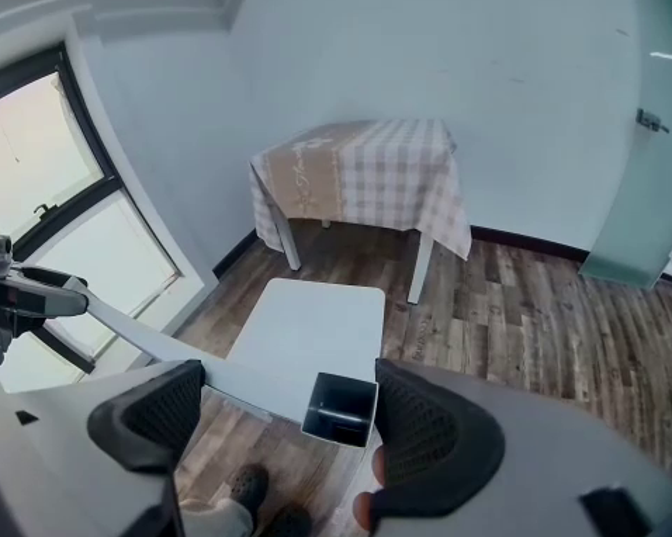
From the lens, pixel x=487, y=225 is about 50 in away.
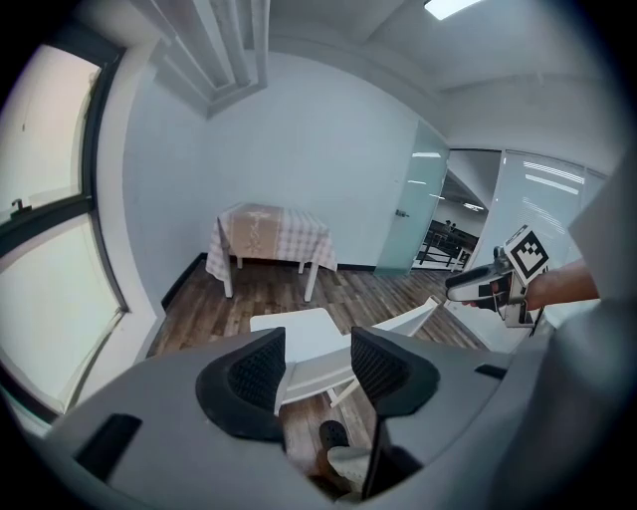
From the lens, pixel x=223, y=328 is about 36 in away.
